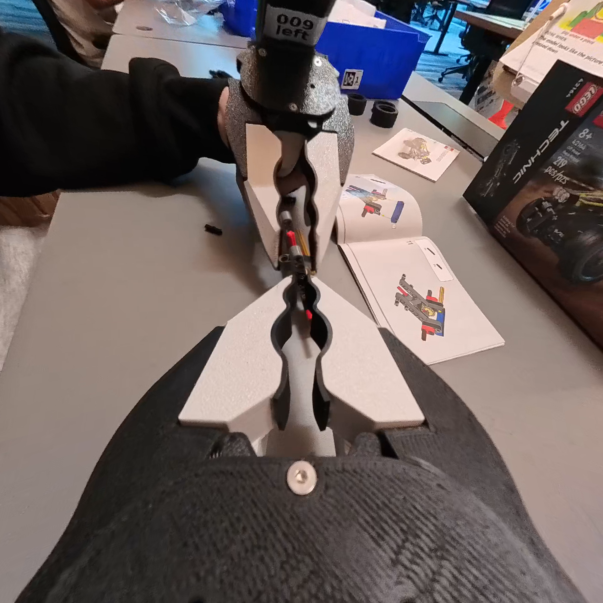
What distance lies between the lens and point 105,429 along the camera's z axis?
14.1 cm

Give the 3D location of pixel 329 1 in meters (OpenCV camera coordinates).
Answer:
(0.016, -0.174, 0.147)

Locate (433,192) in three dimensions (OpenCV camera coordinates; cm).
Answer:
(18.0, -14.8, 34.4)

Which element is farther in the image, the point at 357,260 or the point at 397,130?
the point at 397,130

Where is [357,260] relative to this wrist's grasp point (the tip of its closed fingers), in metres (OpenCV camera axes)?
(0.054, -0.025, 0.091)

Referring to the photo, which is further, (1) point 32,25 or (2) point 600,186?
(1) point 32,25

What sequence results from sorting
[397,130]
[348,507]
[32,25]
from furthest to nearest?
[32,25]
[397,130]
[348,507]

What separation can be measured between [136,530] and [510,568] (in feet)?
0.199

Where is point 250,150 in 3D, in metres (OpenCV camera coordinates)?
(-0.035, -0.105, 0.176)

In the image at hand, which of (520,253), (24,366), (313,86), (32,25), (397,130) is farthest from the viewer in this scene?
(32,25)

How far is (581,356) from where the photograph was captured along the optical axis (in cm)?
21.8

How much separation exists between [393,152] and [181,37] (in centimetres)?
60.4

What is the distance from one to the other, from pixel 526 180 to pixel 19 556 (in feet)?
1.499

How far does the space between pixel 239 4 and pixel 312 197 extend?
794 millimetres

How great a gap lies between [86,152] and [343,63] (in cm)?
46.5

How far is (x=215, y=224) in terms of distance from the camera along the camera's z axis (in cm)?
24.9

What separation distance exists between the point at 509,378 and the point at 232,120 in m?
0.280

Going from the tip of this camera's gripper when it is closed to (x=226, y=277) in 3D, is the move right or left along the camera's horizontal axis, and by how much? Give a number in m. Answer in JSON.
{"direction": "left", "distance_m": 0.063}

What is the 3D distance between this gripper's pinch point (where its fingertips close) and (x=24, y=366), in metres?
0.176

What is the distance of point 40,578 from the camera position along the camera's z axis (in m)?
0.041

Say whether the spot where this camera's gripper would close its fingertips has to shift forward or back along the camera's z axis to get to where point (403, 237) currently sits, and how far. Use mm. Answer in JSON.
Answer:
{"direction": "forward", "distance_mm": 123}

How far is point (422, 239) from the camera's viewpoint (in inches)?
10.71

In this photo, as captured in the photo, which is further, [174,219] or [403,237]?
[403,237]

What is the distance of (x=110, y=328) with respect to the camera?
0.572ft

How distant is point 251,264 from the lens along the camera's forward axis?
0.740 ft

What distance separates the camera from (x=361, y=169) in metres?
0.354

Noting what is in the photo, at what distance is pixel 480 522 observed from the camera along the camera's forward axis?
4.4cm
